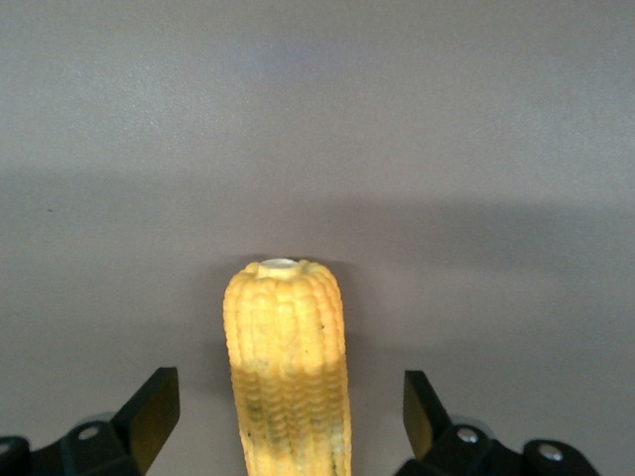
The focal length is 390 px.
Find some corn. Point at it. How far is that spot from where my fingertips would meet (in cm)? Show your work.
Where the fingertips would meet: pixel (294, 379), depth ~ 16.4 cm
Corn: pixel (283, 316), depth ~ 13.9 cm
Forward = object depth - fingertip depth = 13.9 - 16.4 = -2.5 cm
Right of the fingertips ~ -0.3 cm
Down from the fingertips ~ -3.2 cm
Total distance = sqrt(forward**2 + right**2 + down**2) = sqrt((-2.5)**2 + (-0.3)**2 + (-3.2)**2) = 4.1 cm
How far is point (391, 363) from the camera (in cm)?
18.9
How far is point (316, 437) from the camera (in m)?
0.151
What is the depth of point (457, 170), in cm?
16.9
